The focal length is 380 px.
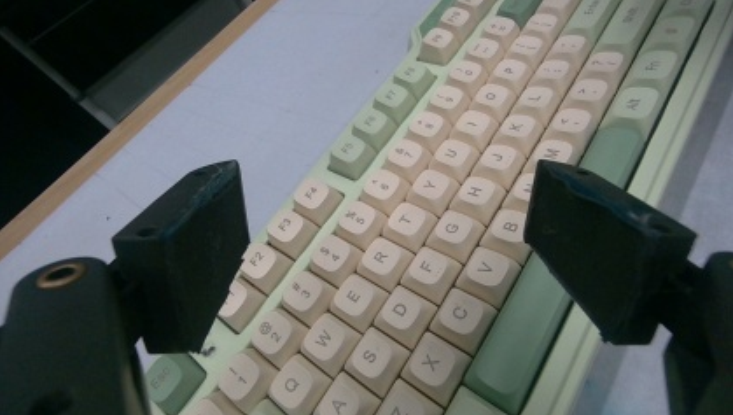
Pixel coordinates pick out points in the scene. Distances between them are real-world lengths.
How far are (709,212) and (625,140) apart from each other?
0.145 ft

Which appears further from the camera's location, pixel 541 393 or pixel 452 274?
pixel 452 274

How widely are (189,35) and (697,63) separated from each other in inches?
68.92

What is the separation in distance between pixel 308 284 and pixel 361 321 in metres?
0.026

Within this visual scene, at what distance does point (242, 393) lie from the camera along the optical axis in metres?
0.135

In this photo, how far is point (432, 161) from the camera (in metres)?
0.170

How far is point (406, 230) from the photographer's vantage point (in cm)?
15.4

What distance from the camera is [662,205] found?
0.155 m

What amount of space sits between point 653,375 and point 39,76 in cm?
167.6

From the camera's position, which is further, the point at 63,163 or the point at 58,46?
the point at 63,163

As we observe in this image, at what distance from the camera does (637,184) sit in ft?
0.464

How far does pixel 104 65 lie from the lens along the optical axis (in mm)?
1357

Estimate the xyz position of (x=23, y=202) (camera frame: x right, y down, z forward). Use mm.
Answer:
(-1259, -19, 1389)

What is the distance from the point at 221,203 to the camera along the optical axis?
0.090 metres

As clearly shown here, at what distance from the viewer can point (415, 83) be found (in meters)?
0.196

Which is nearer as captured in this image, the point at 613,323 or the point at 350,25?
the point at 613,323

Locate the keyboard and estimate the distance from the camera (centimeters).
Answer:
(452, 189), 16.1 centimeters

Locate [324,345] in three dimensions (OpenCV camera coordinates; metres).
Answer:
(-0.015, 0.050, 0.138)
